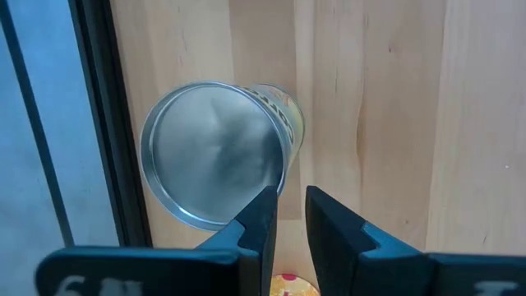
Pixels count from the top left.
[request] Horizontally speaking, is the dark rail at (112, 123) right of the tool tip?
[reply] No
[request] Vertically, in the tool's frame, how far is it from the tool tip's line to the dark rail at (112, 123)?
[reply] Up by 1 mm
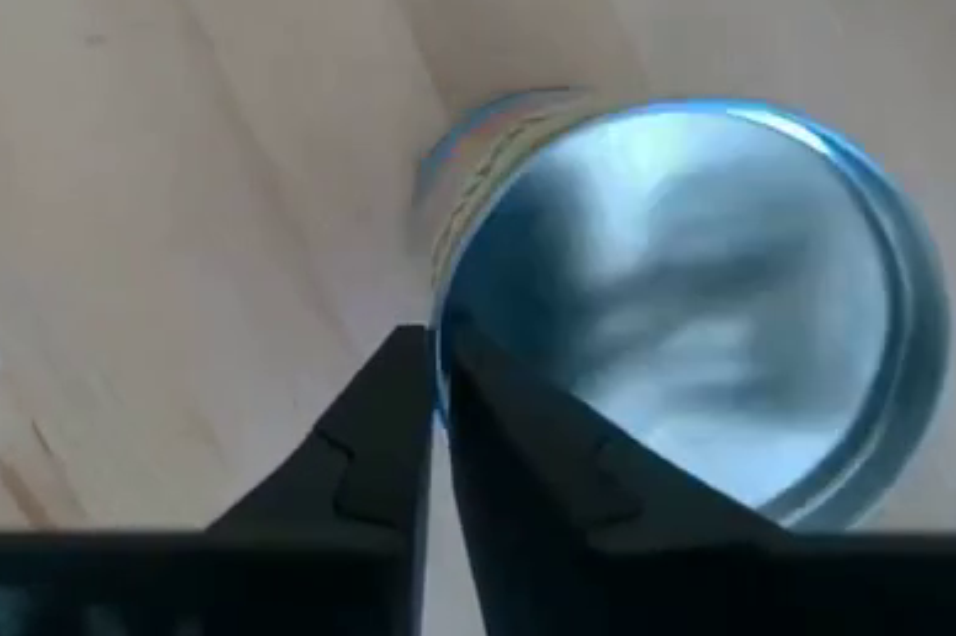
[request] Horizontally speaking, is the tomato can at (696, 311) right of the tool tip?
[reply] Yes
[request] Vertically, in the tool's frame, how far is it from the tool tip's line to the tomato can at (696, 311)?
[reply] Up by 2 mm
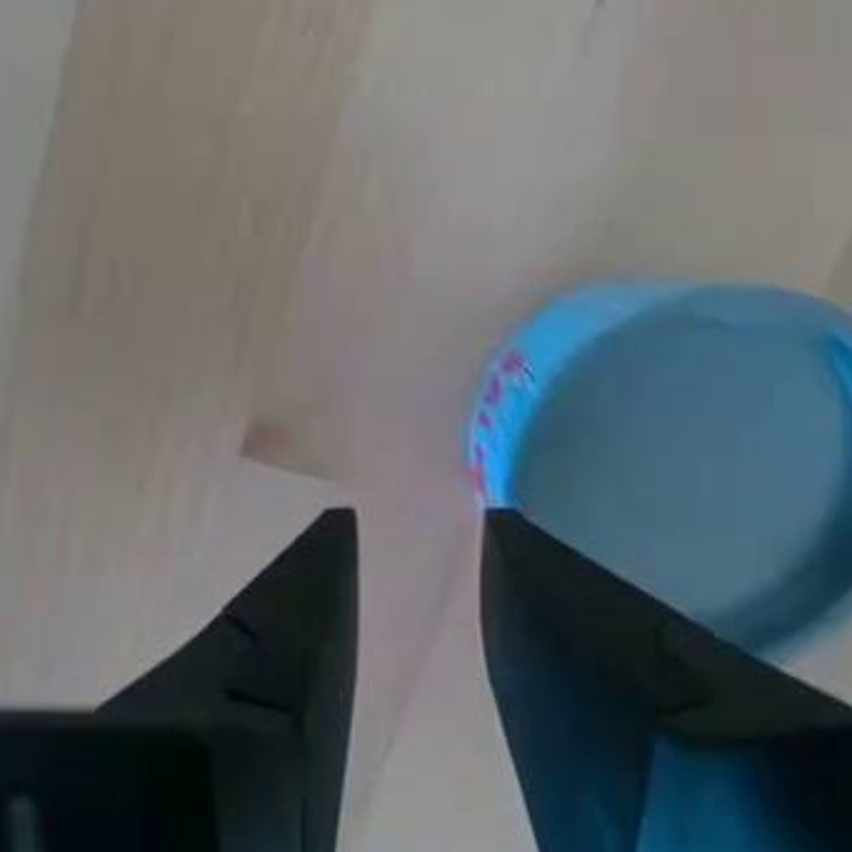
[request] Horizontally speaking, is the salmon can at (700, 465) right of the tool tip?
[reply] Yes
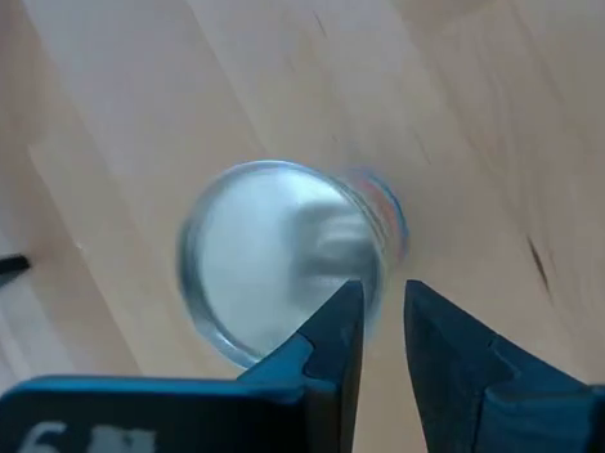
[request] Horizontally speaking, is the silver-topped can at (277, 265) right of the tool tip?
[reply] No
